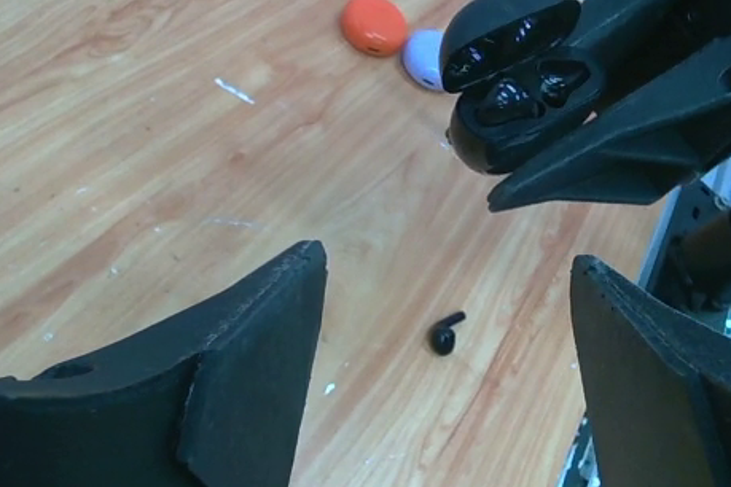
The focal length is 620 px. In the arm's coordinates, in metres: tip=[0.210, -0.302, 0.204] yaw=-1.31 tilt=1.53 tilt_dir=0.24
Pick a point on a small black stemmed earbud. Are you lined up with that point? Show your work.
Small black stemmed earbud: pixel (441, 333)
Spot straight below the gripper: (257, 444)
Offset right in the picture ≈ 0.091 m
Offset up in the picture ≈ 0.073 m
Picture right, in the arm's axes = (cos(yaw), sin(yaw)) = (cos(-1.31), sin(-1.31)) = (0.258, -0.966)
Picture up, in the arm's axes = (-sin(yaw), cos(yaw)) = (0.966, 0.258)
Move = offset right × picture right + offset up × picture up = 0.091 × (0.258, -0.966) + 0.073 × (0.966, 0.258) = (0.094, -0.069) m
Target = tip + move = (0.210, -0.302) + (0.094, -0.069) = (0.304, -0.371) m
Length of the move = √(0.094² + (-0.069)²) = 0.117 m
Lined up (within 0.02 m)? 0.117 ≥ 0.02, so no
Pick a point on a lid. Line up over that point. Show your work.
Lid: pixel (508, 26)
Spot straight below the gripper: (257, 444)
Offset right in the picture ≈ 0.003 m
Offset up in the picture ≈ 0.057 m
Picture right, in the arm's axes = (cos(yaw), sin(yaw)) = (cos(-1.31), sin(-1.31)) = (0.258, -0.966)
Picture up, in the arm's axes = (-sin(yaw), cos(yaw)) = (0.966, 0.258)
Move = offset right × picture right + offset up × picture up = 0.003 × (0.258, -0.966) + 0.057 × (0.966, 0.258) = (0.056, 0.012) m
Target = tip + move = (0.210, -0.302) + (0.056, 0.012) = (0.266, -0.290) m
Length of the move = √(0.056² + 0.012²) = 0.057 m
Lined up before the move (within 0.02 m)? 0.057 ≥ 0.02, so no
